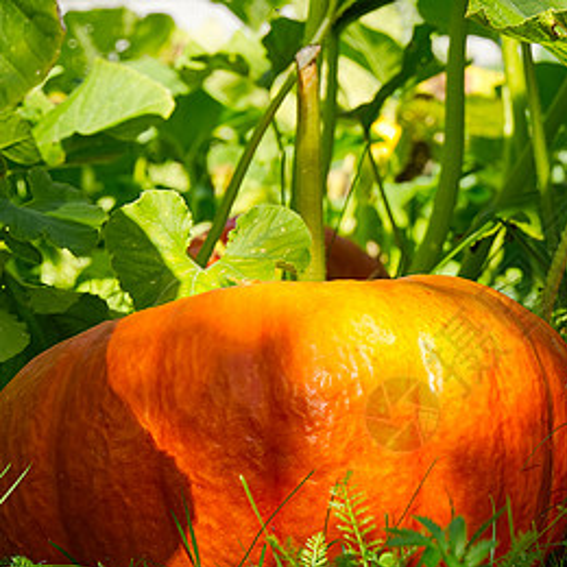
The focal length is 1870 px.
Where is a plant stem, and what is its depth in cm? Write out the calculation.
Location: (310, 160)
Edges: (306, 46), (315, 280)
Apparent size = sqrt((315 - 306)^2 + (280 - 46)^2) = 234 px
Physical size: about 20.9 cm
Depth = focal length * physical size / apparent size = 1870 * 20.9 / 234 = 167.0 cm
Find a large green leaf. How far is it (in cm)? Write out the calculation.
Location: (171, 262)
Edges: (110, 251), (308, 245)
Apparent size = sqrt((308 - 110)^2 + (251 - 245)^2) = 198 px
Physical size: about 17.4 cm
Depth = focal length * physical size / apparent size = 1870 * 17.4 / 198 = 164.3 cm
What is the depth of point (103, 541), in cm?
149.3
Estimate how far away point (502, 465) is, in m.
1.514
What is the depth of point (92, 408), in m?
1.497
